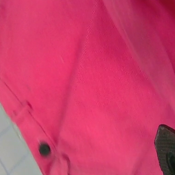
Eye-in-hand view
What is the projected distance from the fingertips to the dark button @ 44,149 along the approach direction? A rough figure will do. It's 12 cm.
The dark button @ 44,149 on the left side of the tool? yes
